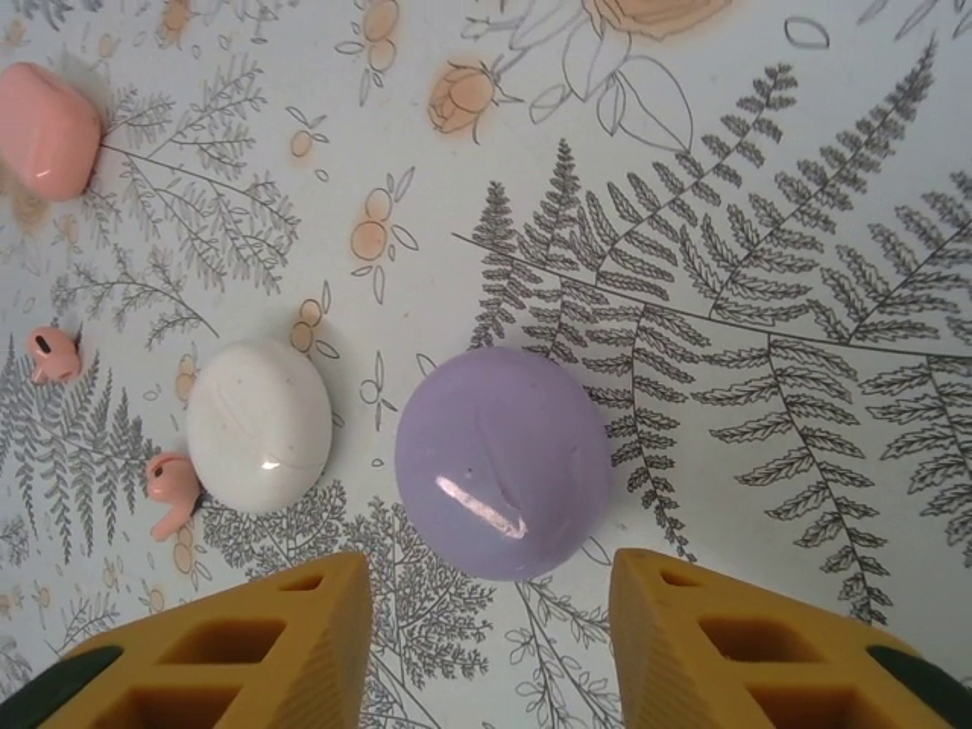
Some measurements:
How should I move, left or right, to get my gripper in line with the pink case located at (49, 122)?
left
what is distance of the pink case located at (49, 122) to the camera
[mm]
226 mm
